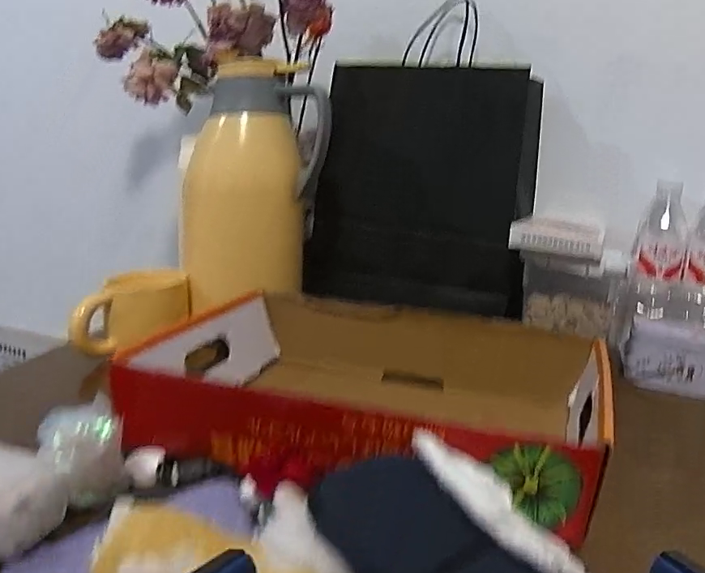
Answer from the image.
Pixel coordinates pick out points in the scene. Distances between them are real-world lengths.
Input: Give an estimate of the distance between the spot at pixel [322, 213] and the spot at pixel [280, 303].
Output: 199 millimetres.
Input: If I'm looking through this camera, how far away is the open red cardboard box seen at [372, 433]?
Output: 325 millimetres.
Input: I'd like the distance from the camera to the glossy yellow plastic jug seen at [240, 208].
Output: 629 millimetres.
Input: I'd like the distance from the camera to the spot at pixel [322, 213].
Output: 754 millimetres.
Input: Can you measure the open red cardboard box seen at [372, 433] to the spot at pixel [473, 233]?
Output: 389 millimetres.
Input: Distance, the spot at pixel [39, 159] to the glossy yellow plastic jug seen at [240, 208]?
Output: 783 millimetres.
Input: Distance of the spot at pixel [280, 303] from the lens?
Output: 589 millimetres.
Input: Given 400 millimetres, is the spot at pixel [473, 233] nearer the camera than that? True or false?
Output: False.
